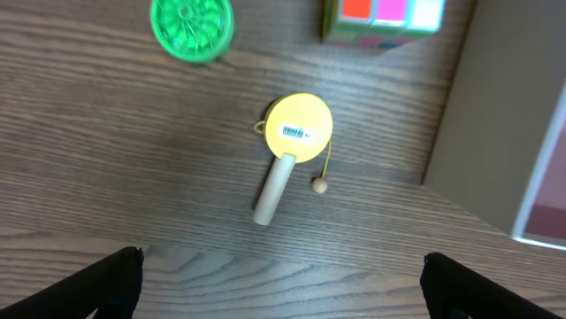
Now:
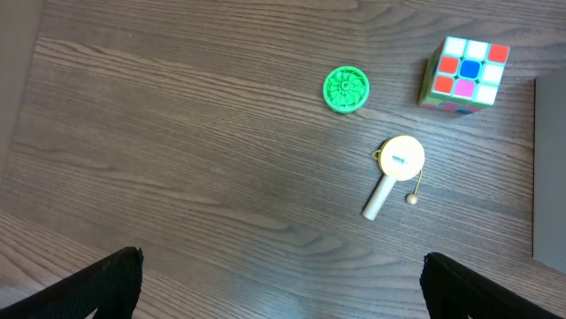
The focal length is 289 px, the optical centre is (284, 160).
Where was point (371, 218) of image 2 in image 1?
[266, 220]
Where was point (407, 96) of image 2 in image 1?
[299, 24]
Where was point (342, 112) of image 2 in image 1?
[195, 61]
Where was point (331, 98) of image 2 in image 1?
[169, 38]
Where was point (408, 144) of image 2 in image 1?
[305, 107]
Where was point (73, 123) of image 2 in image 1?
out of view
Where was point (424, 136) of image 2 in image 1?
[330, 88]
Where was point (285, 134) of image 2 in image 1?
[111, 107]
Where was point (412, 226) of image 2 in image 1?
[323, 220]
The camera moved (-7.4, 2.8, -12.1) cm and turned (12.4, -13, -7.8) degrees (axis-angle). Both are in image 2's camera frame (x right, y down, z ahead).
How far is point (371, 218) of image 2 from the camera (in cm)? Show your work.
Match in image 1: (266, 220)
Lens distortion: small
Without the rotation = (266, 220) rotated by (-12.4, 13, 7.8) degrees = (320, 292)
Disparity in y = 292 - 218 = 74 px
Pixels from centre = 292 - 160 = 132 px
Depth = (focal length × move down - pixels from centre × move ahead) / disparity = (289 × 2.8 - 132 × (-12.1)) / 74 = (809.2 - (-1597.2)) / 74 = 2406.4 / 74 = 32.5 cm
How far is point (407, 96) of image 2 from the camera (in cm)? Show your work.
Match in image 1: (299, 24)
Lens distortion: small
Without the rotation = (299, 24) rotated by (-12.4, 13, 7.8) degrees = (377, 98)
Disparity in x = 377 - 407 = -30 px
Pixels from centre = 377 - 284 = 93 px
Depth = (focal length × move right - pixels from centre × move ahead) / disparity = (289 × (-7.4) - 93 × (-12.1)) / (-30) = (-2138.6 - (-1125.3)) / (-30) = -1013.3 / (-30) = 33.8 cm
